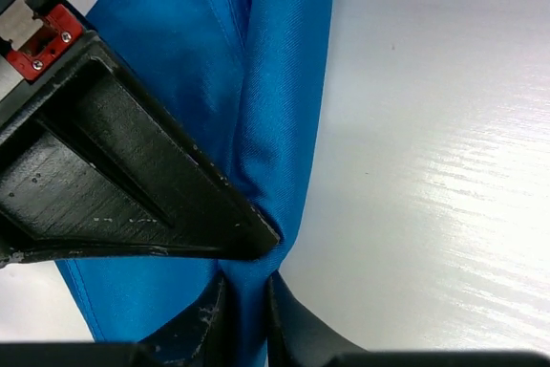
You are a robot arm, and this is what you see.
<question>For the cloth at pixel x=235, y=67, what's the left/right correction for the gripper?</question>
<answer>0.4 centimetres to the left.</answer>
<question>I need the approach-axis distance from the fingertips to the cloth at pixel x=235, y=67.</question>
<answer>7.4 centimetres.</answer>
